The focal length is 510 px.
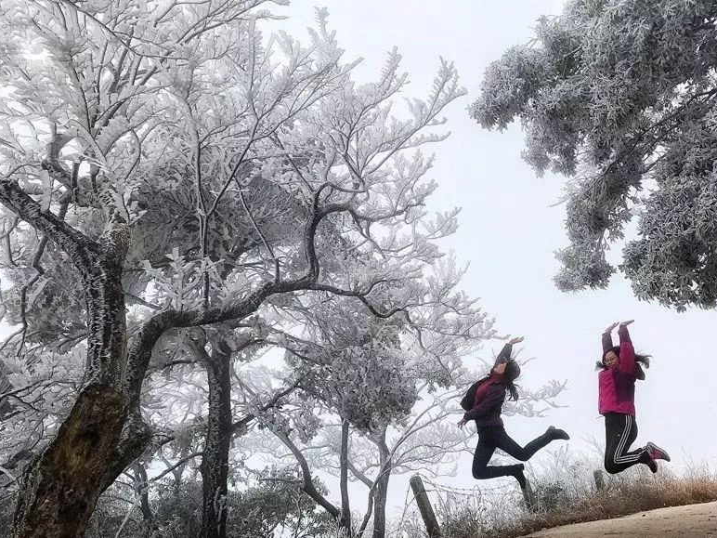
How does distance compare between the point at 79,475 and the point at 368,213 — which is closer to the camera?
the point at 79,475

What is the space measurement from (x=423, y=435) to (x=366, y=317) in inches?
331

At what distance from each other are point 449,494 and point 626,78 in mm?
6033

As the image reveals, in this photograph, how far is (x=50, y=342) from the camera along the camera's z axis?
774 cm

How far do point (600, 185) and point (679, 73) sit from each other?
57.2 inches

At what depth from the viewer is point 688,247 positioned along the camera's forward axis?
4.86m

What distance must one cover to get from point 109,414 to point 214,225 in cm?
416

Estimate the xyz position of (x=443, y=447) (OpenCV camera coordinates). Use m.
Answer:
(2.32, 4.88, 13.87)

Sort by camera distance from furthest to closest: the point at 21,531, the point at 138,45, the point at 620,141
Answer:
the point at 620,141 → the point at 138,45 → the point at 21,531

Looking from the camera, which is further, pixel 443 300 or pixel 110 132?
pixel 443 300

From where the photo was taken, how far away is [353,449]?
57.4 ft

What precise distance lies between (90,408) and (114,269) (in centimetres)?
138

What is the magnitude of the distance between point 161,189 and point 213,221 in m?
0.90

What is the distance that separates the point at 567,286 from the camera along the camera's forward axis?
752cm

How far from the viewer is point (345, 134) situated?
5.87 metres

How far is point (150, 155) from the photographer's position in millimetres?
7249

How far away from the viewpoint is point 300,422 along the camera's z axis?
334 inches

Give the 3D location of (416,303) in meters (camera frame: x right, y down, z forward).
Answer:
(0.88, 0.52, 7.73)

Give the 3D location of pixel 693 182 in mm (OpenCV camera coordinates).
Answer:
(3261, -841, 4930)

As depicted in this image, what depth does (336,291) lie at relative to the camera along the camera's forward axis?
6.53 metres

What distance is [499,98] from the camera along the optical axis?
6.69m

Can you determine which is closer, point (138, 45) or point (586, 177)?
point (138, 45)

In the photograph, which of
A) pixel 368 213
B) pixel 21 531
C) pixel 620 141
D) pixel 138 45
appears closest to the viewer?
pixel 21 531
